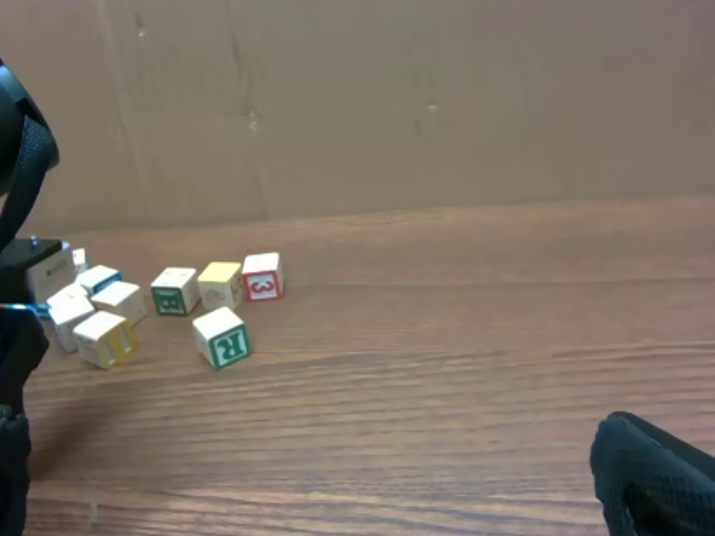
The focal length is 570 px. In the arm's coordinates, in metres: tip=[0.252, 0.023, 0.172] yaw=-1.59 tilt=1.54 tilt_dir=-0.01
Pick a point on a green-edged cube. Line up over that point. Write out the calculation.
Green-edged cube: pixel (224, 339)
Spot straight below the gripper: below the image
Gap right in the image ≈ -0.096 m
Gap up in the image ≈ 0.260 m
Image right, in the arm's axes = (cos(yaw), sin(yaw)) = (cos(-1.59), sin(-1.59)) = (-0.019, -1.000)
Image up, in the arm's axes = (-sin(yaw), cos(yaw)) = (1.000, -0.019)
Move = gap right * image right + gap up * image up = -0.096 * (-0.019, -1.000) + 0.260 * (1.000, -0.019) = (0.262, 0.091) m
Goal = tip + move = (0.252, 0.023) + (0.262, 0.091) = (0.514, 0.114) m
Distance to move = sqrt(0.262^2 + 0.091^2) = 0.277 m
Lined up to begin with (within 0.02 m)? 0.277 >= 0.02, so no
